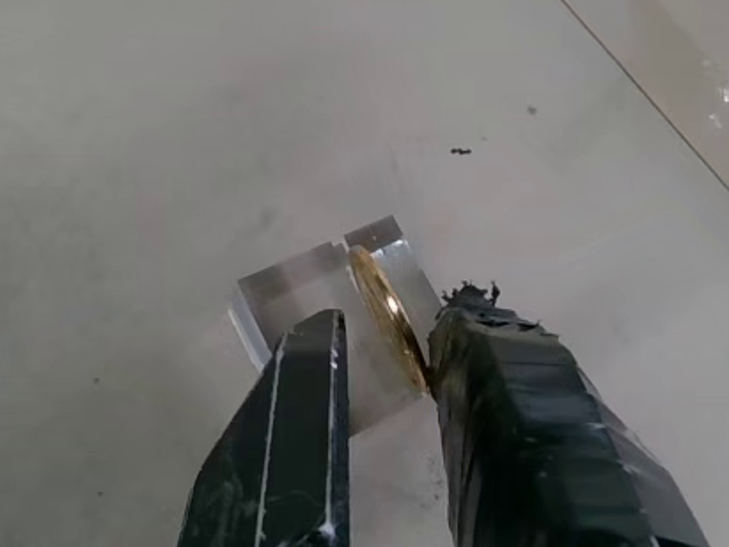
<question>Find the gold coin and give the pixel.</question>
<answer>(389, 320)</answer>
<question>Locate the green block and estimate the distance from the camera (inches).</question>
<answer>I don't see any green block in this image.</answer>
